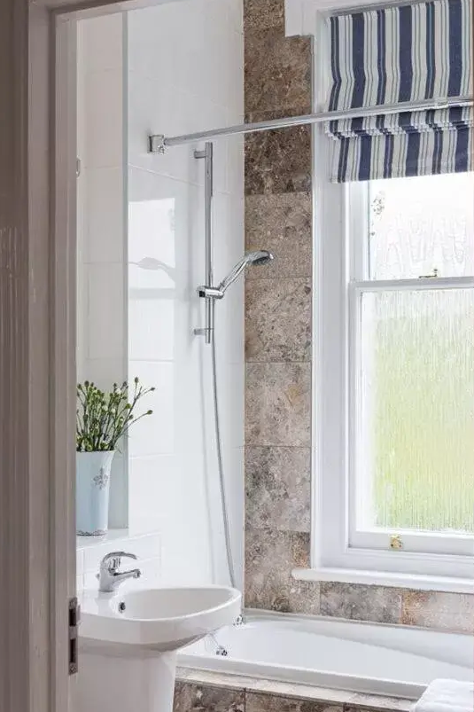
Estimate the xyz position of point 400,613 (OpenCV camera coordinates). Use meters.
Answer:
(0.54, 0.85, 3.28)

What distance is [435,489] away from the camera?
3375mm

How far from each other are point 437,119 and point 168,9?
36.1 inches

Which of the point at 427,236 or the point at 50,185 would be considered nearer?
the point at 50,185

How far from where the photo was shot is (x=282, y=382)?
3.52m

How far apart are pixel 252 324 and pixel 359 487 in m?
0.69

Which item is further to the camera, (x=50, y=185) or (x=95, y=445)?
(x=95, y=445)

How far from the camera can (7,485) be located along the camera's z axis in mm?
1301

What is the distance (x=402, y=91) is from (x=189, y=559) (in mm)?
1694

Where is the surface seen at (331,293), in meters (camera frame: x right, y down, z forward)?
(0.33, -0.22, 3.51)

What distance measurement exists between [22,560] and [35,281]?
362mm

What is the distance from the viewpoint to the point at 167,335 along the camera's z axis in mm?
3155

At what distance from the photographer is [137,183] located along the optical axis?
3039mm

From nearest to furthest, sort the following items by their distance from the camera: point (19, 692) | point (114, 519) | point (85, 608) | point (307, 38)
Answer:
point (19, 692) → point (85, 608) → point (114, 519) → point (307, 38)

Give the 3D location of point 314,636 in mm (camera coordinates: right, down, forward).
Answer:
(260, 935, 3323)

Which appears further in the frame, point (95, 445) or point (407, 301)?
point (407, 301)

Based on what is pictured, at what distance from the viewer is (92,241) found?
9.82 ft

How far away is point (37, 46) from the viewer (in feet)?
4.37

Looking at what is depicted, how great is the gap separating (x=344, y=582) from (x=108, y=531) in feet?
2.95

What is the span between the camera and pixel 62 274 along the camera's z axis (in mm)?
1360

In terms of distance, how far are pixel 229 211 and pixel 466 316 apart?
35.1 inches

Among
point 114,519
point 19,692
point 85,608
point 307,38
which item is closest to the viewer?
point 19,692

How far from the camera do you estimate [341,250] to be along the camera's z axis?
3.49 m
